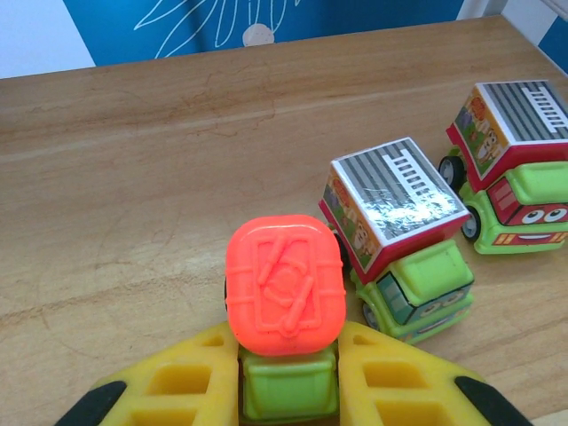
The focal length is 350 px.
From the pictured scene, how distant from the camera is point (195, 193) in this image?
134 mm

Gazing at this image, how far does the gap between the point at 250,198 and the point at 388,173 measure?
57mm

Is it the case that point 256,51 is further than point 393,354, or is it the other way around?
point 256,51

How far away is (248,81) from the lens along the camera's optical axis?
0.170 meters

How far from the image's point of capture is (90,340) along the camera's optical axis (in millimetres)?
104

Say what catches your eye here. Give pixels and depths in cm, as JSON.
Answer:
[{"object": "orange-topped truck", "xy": [284, 283], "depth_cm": 6.8}, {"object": "shelf", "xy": [132, 177], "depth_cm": 13.7}]

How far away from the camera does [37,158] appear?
0.142 meters

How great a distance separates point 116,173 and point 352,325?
0.353 feet

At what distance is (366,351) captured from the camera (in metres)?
0.074

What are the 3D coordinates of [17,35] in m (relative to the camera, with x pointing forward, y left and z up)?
(0.363, 0.280, 0.185)

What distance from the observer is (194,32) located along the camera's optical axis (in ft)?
1.248

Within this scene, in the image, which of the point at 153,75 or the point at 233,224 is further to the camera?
the point at 153,75

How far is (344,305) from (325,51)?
0.508 feet

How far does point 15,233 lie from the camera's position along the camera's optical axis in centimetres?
12.3

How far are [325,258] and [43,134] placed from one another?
144mm

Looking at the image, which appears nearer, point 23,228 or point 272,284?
point 272,284

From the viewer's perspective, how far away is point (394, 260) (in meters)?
0.088

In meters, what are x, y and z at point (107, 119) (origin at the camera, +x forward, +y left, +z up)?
(0.155, 0.079, 0.042)
